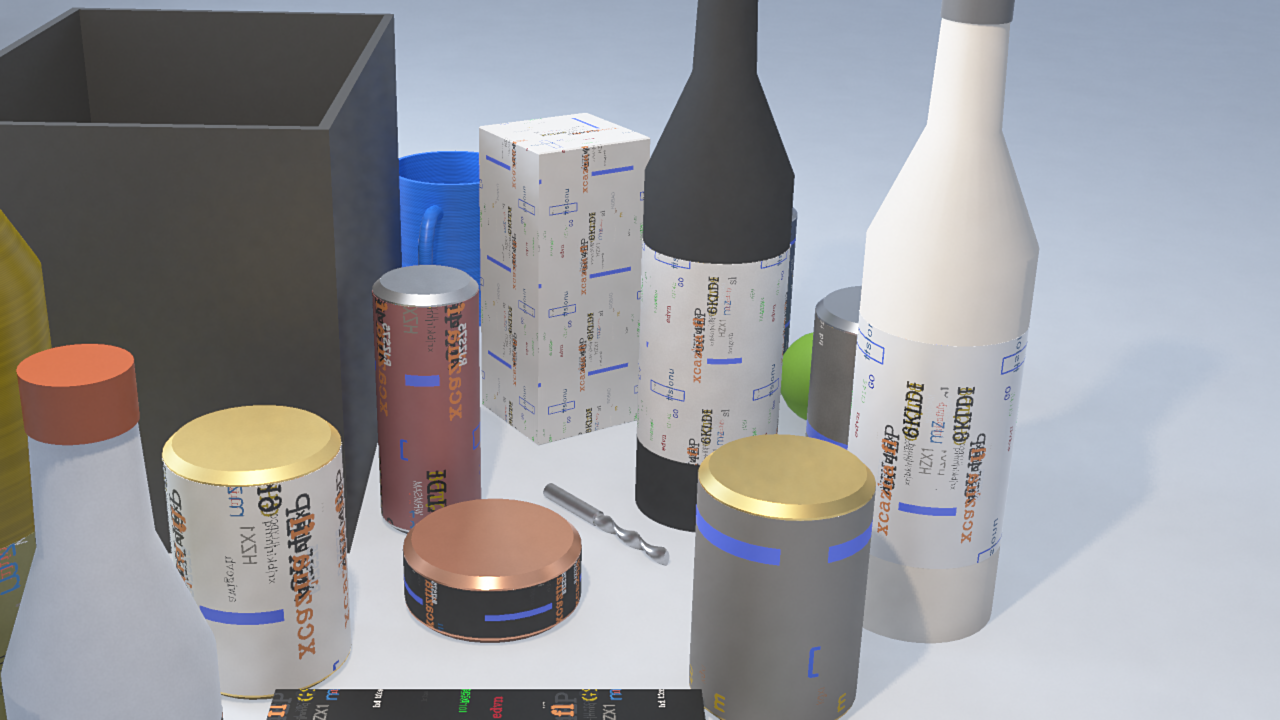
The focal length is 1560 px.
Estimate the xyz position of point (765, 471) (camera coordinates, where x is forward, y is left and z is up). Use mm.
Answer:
(644, -52, -46)

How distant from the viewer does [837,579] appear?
2.075 ft

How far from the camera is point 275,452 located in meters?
0.65

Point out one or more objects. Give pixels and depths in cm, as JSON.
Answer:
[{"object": "can", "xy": [780, 578], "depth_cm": 62.6}]

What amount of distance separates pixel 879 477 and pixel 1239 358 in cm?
48.0

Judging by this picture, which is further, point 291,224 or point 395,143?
point 395,143

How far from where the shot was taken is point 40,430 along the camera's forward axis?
1.355 ft

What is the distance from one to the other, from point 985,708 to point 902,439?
123 millimetres

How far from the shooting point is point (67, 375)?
16.28 inches

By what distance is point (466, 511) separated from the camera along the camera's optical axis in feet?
2.50

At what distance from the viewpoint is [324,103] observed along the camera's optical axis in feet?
3.28

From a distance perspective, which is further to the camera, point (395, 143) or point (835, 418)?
point (395, 143)

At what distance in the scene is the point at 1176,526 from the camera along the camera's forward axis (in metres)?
0.84

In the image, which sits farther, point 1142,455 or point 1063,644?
point 1142,455

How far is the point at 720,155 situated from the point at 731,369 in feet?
0.36

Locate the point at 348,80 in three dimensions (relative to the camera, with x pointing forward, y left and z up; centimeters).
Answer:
(80.4, 15.1, 14.4)

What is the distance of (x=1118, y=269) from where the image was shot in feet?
4.09

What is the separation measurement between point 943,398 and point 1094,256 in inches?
25.54
